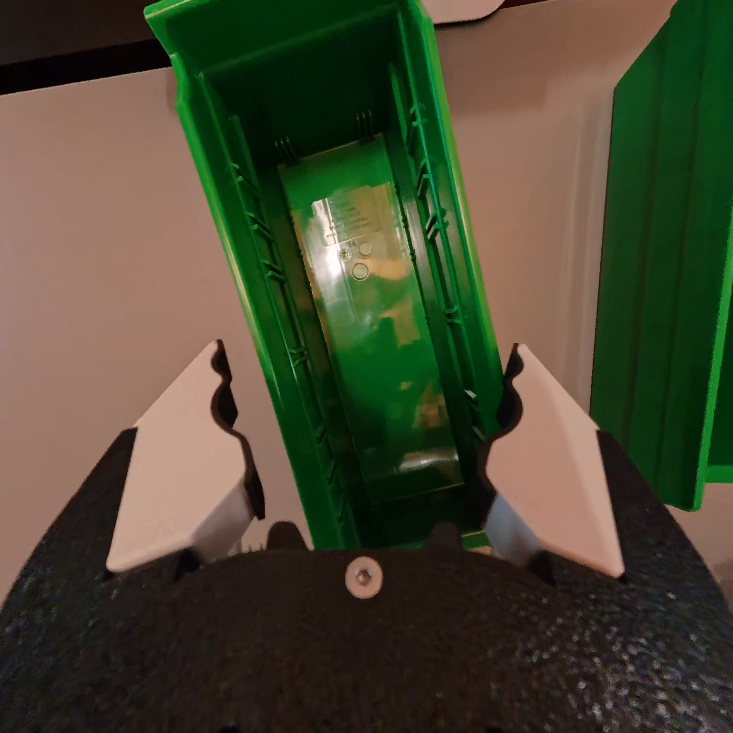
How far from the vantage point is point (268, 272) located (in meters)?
0.154

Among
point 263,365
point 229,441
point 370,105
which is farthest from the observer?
point 370,105

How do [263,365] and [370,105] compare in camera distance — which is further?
[370,105]

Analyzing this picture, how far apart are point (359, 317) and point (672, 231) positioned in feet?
0.609

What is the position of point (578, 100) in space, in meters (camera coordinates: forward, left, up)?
(0.226, -0.156, 0.195)

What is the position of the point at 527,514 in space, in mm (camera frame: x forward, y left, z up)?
(63, -33, -30)

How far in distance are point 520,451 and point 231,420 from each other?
8.9 centimetres

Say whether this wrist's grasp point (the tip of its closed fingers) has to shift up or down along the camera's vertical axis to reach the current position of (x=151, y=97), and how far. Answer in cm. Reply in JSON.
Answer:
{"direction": "up", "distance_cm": 19.7}

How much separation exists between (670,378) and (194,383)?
0.237m

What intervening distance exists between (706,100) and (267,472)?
36.7 cm

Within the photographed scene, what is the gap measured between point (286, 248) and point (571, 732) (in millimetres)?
209

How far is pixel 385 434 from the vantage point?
8.87 inches

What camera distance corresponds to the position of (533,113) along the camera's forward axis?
22.9 cm

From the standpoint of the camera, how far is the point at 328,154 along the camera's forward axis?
8.19 inches

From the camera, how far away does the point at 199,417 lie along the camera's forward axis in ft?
0.284

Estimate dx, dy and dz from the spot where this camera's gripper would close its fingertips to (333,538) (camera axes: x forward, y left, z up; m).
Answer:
(0.006, 0.017, -0.103)

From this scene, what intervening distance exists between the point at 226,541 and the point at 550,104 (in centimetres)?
32.7

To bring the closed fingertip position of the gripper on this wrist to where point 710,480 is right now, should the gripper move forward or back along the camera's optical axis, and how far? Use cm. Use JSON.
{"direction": "forward", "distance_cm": 5.4}

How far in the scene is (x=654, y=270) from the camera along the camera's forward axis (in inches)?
7.28

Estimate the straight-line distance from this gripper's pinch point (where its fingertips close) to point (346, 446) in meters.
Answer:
0.091

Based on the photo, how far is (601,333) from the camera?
23.7cm

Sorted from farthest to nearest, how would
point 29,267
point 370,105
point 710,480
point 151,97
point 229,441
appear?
point 29,267, point 151,97, point 710,480, point 370,105, point 229,441

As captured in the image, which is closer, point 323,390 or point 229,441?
point 229,441

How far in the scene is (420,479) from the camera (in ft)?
0.749

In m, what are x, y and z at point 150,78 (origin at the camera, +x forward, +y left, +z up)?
(0.241, 0.169, 0.226)

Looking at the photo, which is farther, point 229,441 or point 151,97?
point 151,97

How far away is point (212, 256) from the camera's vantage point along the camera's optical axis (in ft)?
0.842
